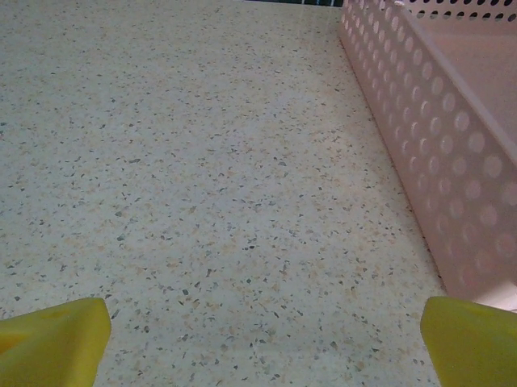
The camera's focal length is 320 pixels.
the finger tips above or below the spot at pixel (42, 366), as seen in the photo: above
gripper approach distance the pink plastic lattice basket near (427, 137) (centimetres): 11
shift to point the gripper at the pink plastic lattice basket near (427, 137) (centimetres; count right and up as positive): 9, 2
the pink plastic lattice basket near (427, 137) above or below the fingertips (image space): above
